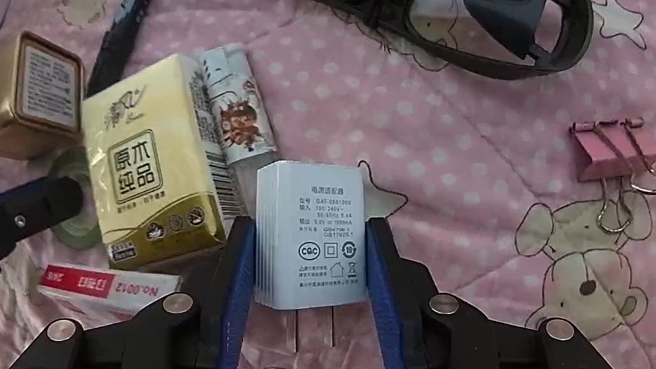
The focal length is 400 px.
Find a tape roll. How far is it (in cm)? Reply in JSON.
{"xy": [72, 167], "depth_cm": 17.2}
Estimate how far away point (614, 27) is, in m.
0.120
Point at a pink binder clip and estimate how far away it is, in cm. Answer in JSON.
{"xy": [612, 151], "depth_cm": 10.9}
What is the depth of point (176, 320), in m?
0.071
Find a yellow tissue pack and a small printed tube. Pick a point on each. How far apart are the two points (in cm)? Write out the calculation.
Yellow tissue pack: at (146, 164), depth ≈ 13.3 cm
Small printed tube: at (242, 112), depth ≈ 14.5 cm
Difference in the image plane ≈ 3.8 cm
Depth difference = 14.5 − 13.3 = 1.2 cm
Distance = √(difference in the image plane² + depth difference²) = √(3.8² + 1.2²) = 4.0 cm
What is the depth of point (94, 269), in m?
0.124
